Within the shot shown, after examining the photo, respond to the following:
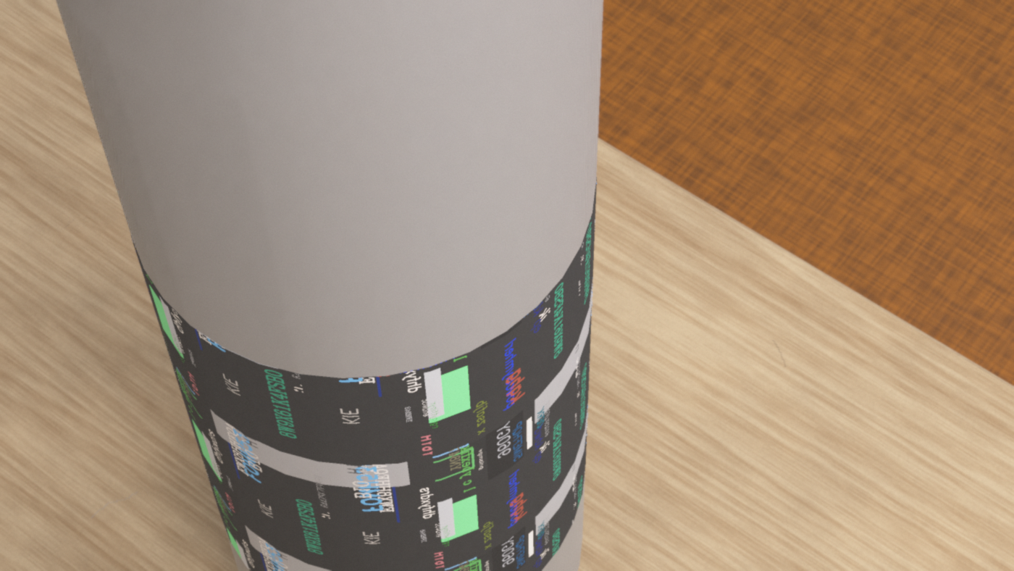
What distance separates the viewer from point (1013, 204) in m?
1.28

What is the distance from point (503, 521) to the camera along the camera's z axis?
0.40 m

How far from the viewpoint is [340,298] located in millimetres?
315

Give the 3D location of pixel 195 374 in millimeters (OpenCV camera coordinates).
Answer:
(-59, 17, 363)

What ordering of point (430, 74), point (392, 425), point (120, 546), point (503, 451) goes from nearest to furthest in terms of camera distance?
1. point (430, 74)
2. point (392, 425)
3. point (503, 451)
4. point (120, 546)

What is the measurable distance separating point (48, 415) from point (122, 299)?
4.0cm

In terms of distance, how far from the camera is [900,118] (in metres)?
1.32

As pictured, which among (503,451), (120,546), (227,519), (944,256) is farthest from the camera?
(944,256)

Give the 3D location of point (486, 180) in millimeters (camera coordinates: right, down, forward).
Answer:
(-3, -16, 301)

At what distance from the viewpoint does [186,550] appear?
489 millimetres

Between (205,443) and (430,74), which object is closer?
(430,74)

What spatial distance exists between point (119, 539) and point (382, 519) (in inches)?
5.17

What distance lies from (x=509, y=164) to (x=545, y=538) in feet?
0.49

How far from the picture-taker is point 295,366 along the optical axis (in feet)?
1.10

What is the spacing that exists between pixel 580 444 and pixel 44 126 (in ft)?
0.73

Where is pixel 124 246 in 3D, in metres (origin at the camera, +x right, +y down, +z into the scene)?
(-0.108, -0.011, 0.541)

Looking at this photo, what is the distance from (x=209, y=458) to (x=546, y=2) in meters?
0.16

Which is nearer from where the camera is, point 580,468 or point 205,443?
point 205,443

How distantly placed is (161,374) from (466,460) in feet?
0.56

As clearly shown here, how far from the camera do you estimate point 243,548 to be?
43.2 centimetres

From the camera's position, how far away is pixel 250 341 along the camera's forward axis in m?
0.33

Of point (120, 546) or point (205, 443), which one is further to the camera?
point (120, 546)

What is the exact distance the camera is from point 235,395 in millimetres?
355
